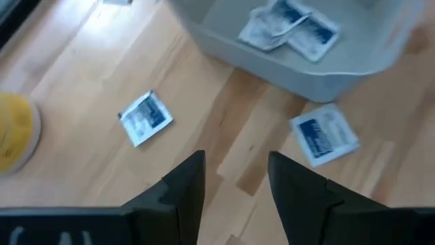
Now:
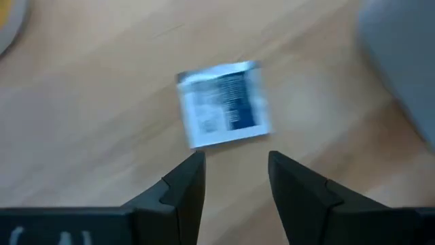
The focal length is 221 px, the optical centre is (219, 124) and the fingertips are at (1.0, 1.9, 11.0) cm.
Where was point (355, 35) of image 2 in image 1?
[199, 48]
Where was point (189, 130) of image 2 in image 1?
[132, 139]
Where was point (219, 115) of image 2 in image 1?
[145, 124]
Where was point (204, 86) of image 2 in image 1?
[133, 114]
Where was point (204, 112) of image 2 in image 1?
[137, 126]
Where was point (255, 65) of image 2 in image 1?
[151, 91]
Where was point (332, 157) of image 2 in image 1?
[213, 118]
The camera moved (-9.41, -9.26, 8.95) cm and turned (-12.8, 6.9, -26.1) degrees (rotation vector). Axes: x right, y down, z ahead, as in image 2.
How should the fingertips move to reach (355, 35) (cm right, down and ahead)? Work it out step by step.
In image 1: (199, 48)
Lens distortion: small
With the camera's turn undone = (199, 48) rotated by (12.8, -6.9, 26.1) degrees = (221, -20)
Parallax in x = 221 - 355 = -134 px
Pixels from centre = 221 - 219 = 2 px
Depth = (focal length * move right - pixels from centre * move ahead) / parallax = (221 * (-9.41) - 2 * 8.95) / (-134) = (-2079.61 - 17.9) / (-134) = -2097.51 / (-134) = 15.7 cm
Right of the camera ~ 9.8 cm
Down from the camera ~ -6.4 cm
From the fingertips = (right, down, depth) - fingertips = (9.8, -6.4, 15.7) - (1.0, 1.9, 11.0) = (8.8, -8.3, 4.7) cm
Between the fingers? no
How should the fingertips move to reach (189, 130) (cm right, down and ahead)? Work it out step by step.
In image 1: (132, 139)
Lens distortion: small
With the camera's turn undone = (132, 139) rotated by (12.8, -6.9, 26.1) degrees = (111, 40)
Parallax in y = 40 - 130 = -90 px
Pixels from centre = 40 - 124 = -84 px
Depth = (focal length * move down - pixels from centre * move ahead) / parallax = (221 * (-9.26) - (-84) * 8.95) / (-90) = (-2046.46 - (-751.8)) / (-90) = -1294.66 / (-90) = 14.4 cm
Right of the camera = (x - centre x) * depth / focal length = (189 - 219) * 14.4 / 221 = -2.0 cm
Down from the camera = (y - centre y) * depth / focal length = (130 - 124) * 14.4 / 221 = 0.4 cm
From the fingertips = (right, down, depth) - fingertips = (-2.0, 0.4, 14.4) - (1.0, 1.9, 11.0) = (-3.0, -1.5, 3.4) cm
Between the fingers? no
